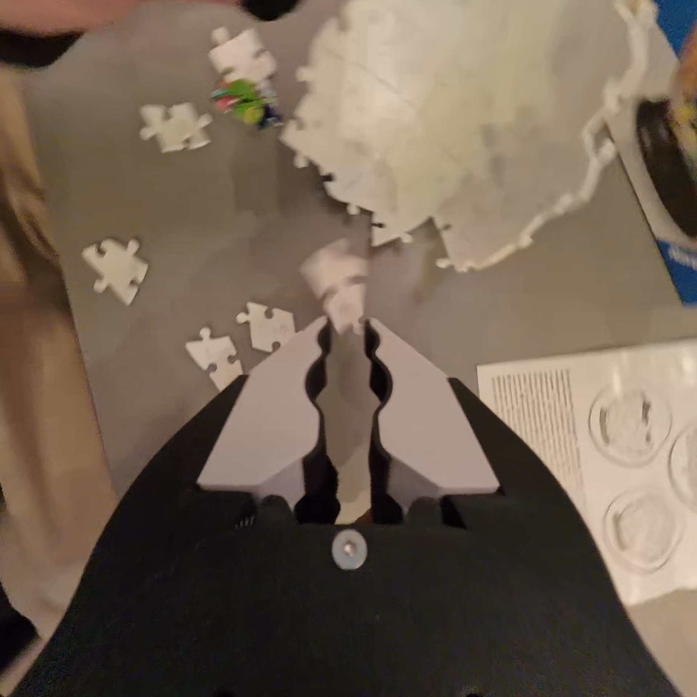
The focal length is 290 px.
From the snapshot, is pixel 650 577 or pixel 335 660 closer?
pixel 335 660

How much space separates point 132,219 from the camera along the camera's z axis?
17.8 centimetres

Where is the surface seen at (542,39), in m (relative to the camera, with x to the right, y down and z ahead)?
(0.080, -0.127, 0.120)

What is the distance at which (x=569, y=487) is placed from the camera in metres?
0.178

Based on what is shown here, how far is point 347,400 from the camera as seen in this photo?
0.590 feet

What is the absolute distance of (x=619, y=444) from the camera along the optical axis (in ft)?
0.579

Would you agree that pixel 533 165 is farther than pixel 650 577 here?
No

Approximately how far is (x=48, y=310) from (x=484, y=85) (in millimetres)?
303

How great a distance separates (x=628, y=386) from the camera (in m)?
0.177

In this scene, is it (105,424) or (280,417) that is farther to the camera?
(105,424)

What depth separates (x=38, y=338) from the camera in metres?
0.197

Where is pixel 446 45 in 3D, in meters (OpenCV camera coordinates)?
(0.046, -0.142, 0.138)

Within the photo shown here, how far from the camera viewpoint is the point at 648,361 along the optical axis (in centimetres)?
17.8

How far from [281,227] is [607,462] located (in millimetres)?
244

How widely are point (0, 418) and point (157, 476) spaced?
0.203 metres

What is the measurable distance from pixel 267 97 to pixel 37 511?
293 millimetres

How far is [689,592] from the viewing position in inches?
7.01

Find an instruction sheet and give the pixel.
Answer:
(603, 452)
